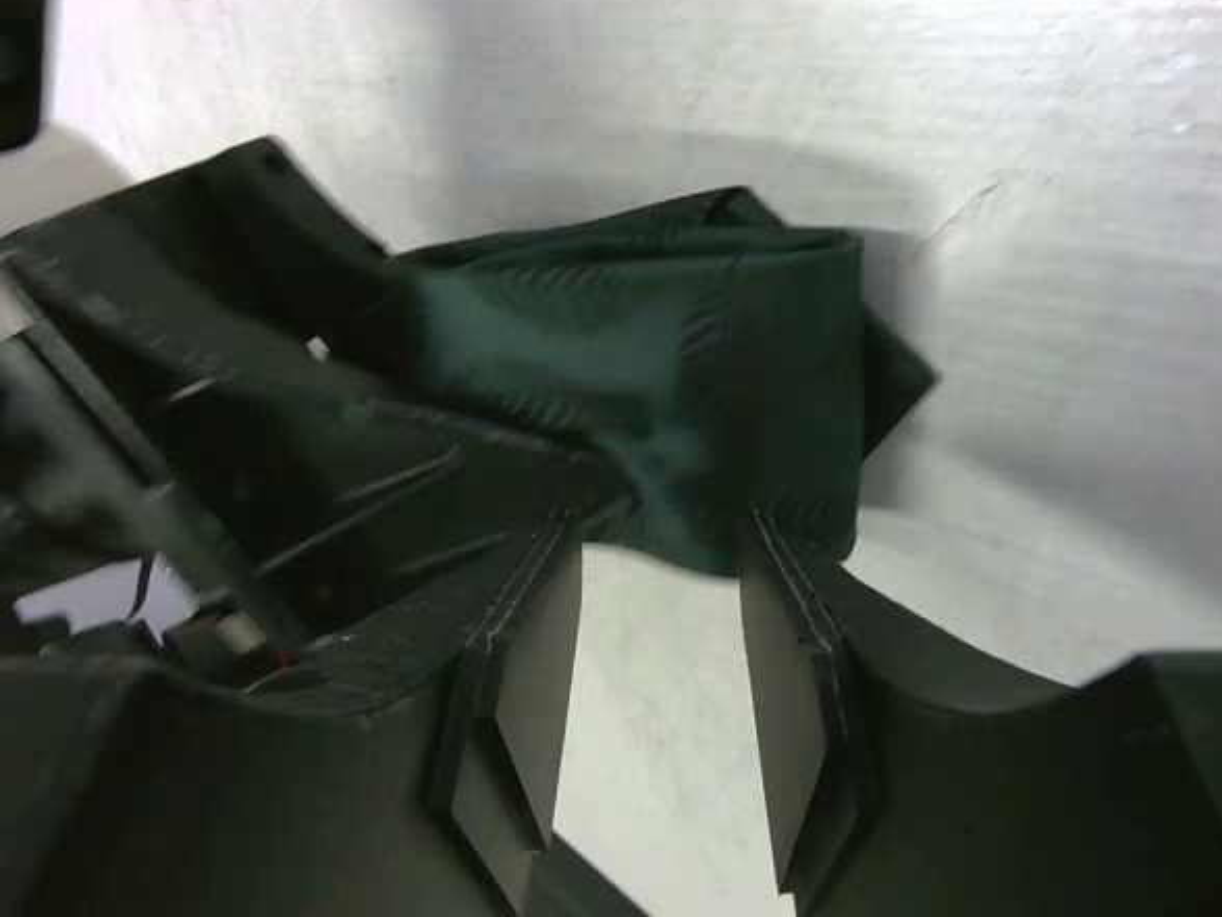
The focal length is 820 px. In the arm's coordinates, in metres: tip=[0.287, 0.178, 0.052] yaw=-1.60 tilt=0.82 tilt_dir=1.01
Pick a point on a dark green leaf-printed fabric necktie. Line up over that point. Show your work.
Dark green leaf-printed fabric necktie: at (695, 339)
Where the gripper would land: (671, 501)
Offset right in the image ≈ 0.000 m
Offset up in the image ≈ 0.031 m
Image right, in the arm's axes = (cos(yaw), sin(yaw)) = (cos(-1.60), sin(-1.60)) = (-0.029, -1.000)
Image up, in the arm's axes = (-sin(yaw), cos(yaw)) = (1.000, -0.029)
Move = offset right × image right + offset up × image up = 0.000 × (-0.029, -1.000) + 0.031 × (1.000, -0.029) = (0.031, -0.001) m
Goal = tip + move = (0.287, 0.178) + (0.031, -0.001) = (0.318, 0.177) m
Length of the move = √(0.031² + (-0.001)²) = 0.031 m
Lined up already (within 0.02 m)? 0.031 ≥ 0.02, so no
